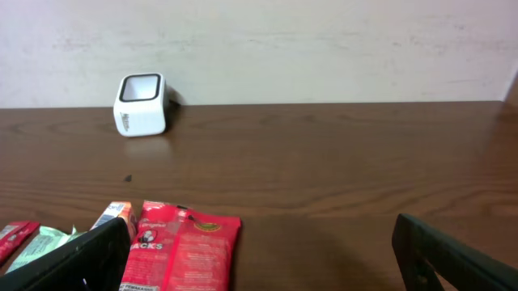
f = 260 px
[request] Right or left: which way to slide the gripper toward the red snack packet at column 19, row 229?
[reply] left
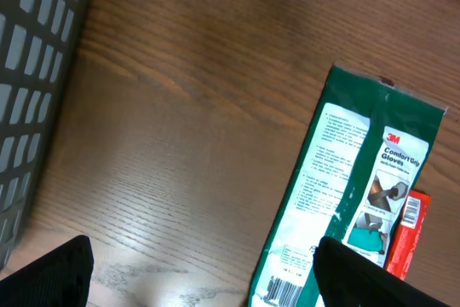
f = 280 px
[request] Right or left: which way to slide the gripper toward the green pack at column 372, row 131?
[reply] right
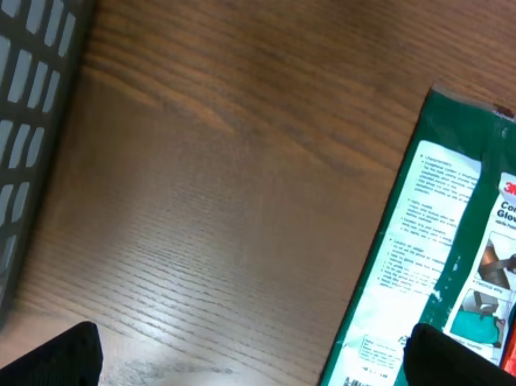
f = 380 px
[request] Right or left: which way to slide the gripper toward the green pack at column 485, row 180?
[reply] right
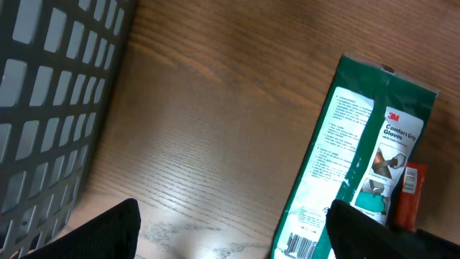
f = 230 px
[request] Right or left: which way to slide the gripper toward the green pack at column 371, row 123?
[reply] right
